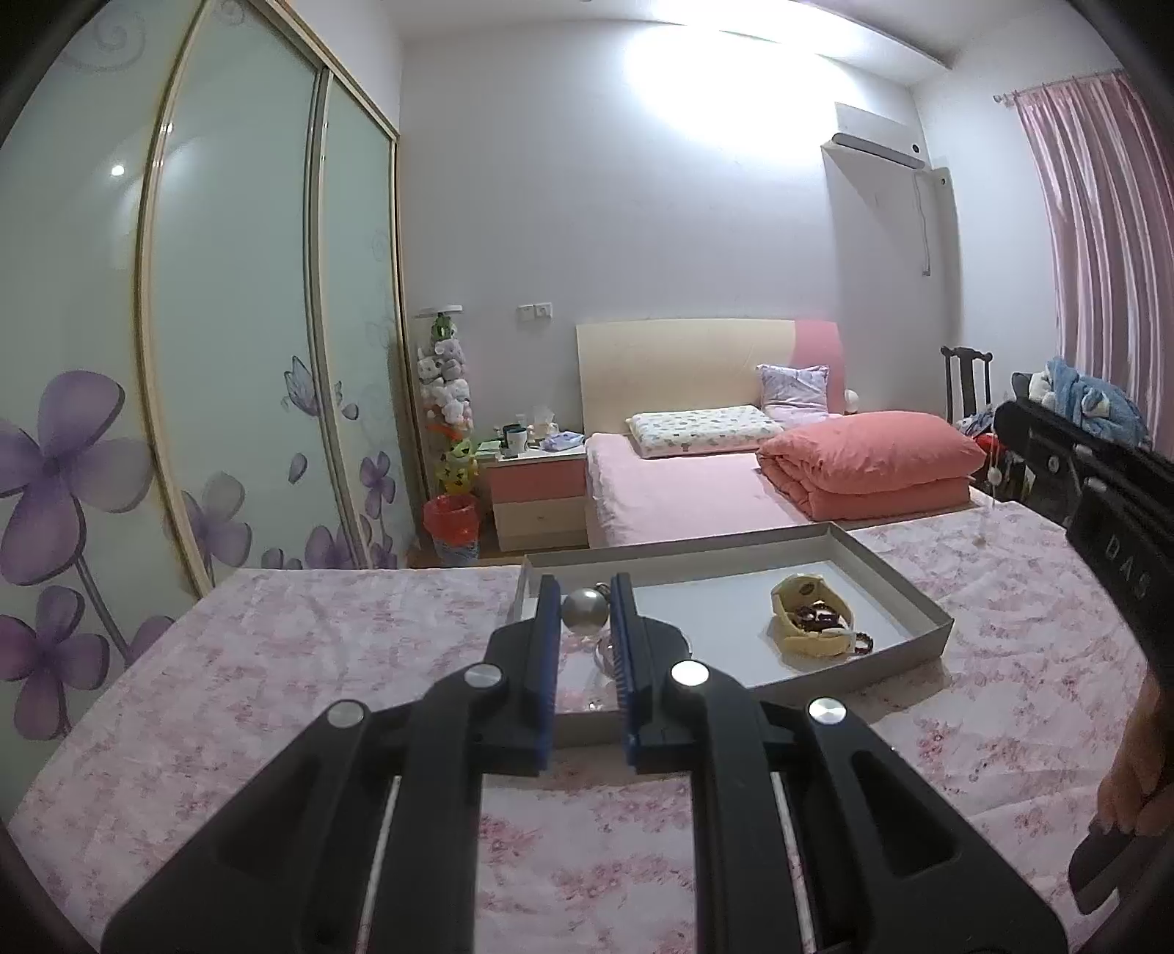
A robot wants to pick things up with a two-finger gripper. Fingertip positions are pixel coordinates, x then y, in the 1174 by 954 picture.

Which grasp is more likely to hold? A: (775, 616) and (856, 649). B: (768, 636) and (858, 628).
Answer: B

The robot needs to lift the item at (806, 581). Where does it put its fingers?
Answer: [[757, 610], [861, 630]]

